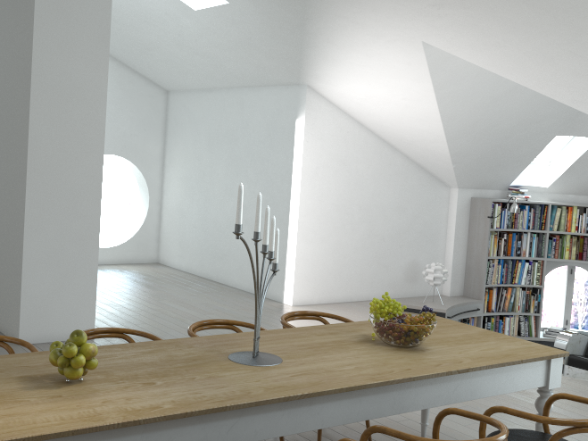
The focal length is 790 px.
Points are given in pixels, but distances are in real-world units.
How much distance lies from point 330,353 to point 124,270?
24.4ft

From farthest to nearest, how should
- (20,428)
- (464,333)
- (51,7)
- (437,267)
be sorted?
(437,267) > (51,7) > (464,333) > (20,428)

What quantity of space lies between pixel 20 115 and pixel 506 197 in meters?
7.04

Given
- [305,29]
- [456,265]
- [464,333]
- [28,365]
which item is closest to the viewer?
[28,365]

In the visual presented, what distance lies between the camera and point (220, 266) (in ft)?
35.0

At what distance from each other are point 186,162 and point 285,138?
2.36 metres

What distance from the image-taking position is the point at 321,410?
3490 mm

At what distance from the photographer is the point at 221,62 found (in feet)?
31.6

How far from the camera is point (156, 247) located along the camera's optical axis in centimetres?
1200

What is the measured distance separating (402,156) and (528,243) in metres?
2.30

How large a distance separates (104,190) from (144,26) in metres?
9.84

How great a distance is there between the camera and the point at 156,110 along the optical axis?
1174 centimetres

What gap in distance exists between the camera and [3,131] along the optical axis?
713 cm

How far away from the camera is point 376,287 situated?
10.2m

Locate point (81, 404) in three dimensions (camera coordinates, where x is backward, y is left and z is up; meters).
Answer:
(-2.99, 0.81, -0.70)

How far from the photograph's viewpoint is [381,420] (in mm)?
5561

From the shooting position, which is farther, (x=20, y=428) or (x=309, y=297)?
(x=309, y=297)

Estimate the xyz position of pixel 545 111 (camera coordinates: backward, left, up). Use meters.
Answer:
(-9.25, -2.88, 1.26)

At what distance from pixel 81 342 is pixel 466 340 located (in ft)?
7.64

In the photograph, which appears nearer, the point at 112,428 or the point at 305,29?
the point at 112,428

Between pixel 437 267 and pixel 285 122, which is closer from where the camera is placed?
pixel 285 122

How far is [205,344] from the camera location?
4063 mm

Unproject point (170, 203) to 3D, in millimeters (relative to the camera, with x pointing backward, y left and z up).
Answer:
(-11745, 1844, 247)
